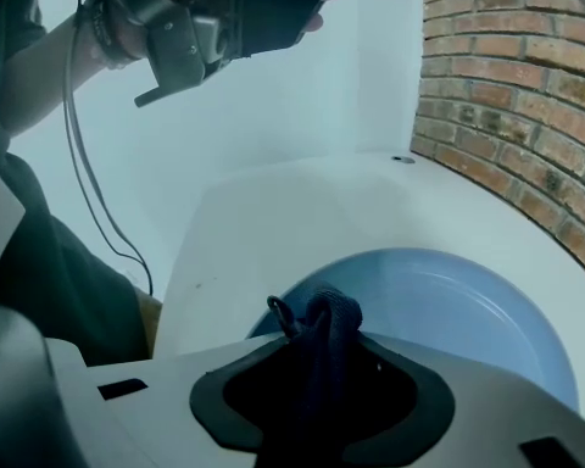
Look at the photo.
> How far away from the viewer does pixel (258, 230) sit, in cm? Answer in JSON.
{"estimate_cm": 25.1}
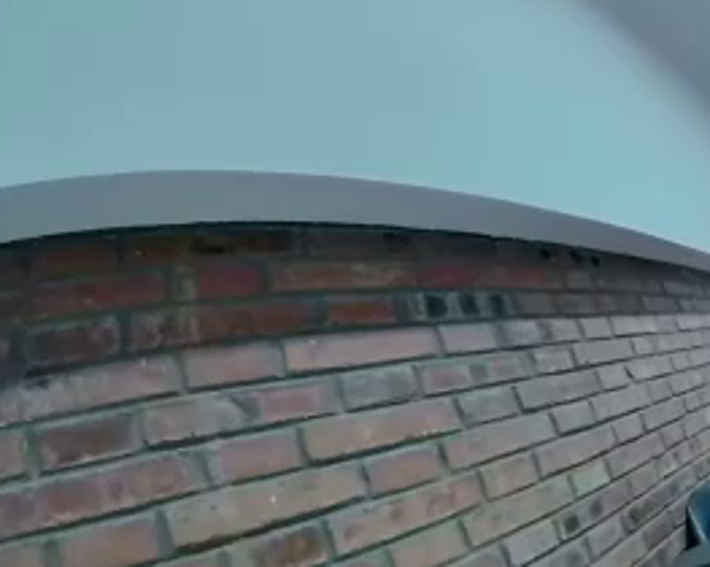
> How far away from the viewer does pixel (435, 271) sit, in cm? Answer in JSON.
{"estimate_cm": 70.3}
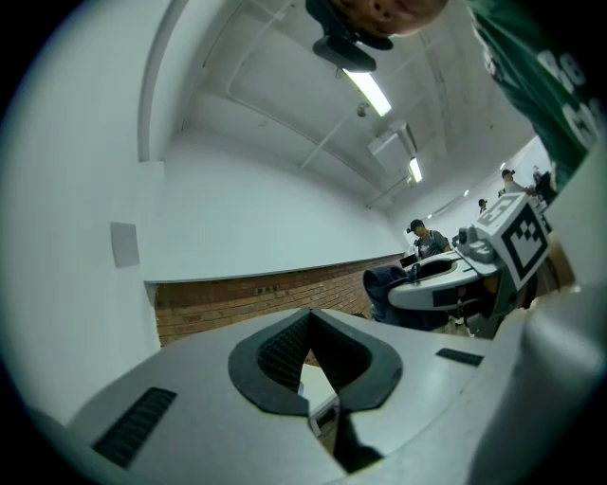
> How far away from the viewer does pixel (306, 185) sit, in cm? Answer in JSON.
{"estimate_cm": 208.6}
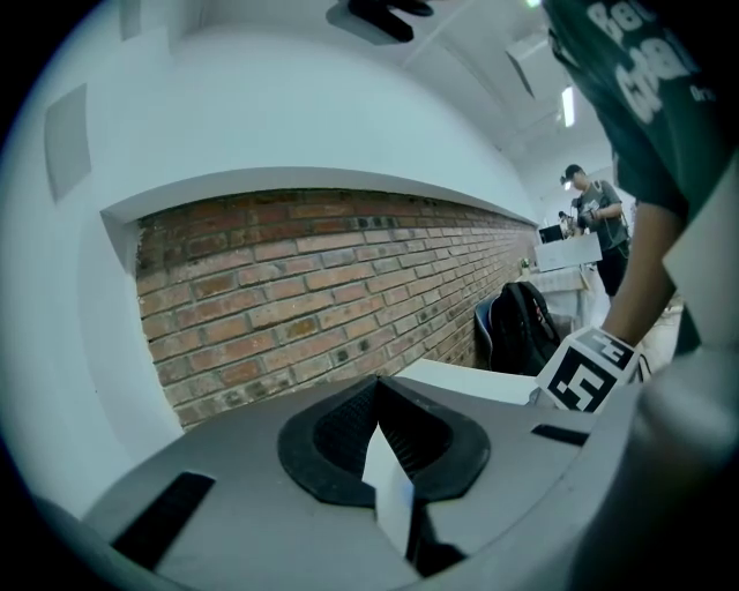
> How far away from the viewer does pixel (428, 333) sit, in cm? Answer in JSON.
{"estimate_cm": 71.3}
